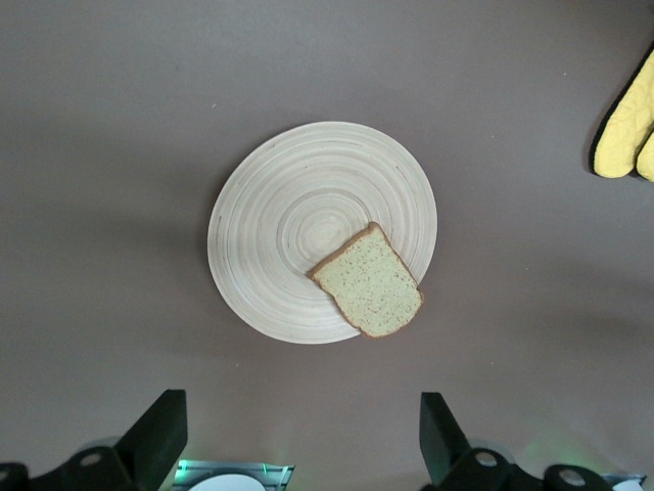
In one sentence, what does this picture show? A slice of bread rests on a round, whitish plate on a grey surface, seen from above by a camera with dark gripper parts at the bottom of the view.
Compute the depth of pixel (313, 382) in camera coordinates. approx. 636 millimetres
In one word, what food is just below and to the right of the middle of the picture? Bread
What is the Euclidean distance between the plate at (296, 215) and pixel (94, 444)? approx. 447 millimetres
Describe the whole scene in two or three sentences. A round, whitish plate with a pattern of concentric rings sits on a plain grey surface, with a slice of bread lying near its lower right edge. Part of a yellow quilted item with black trim, which looks like an oven mitt, is visible at the upper right. Two black gripper parts reach in from the bottom corners.
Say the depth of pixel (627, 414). approx. 917 millimetres
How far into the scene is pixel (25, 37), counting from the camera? approx. 379 millimetres
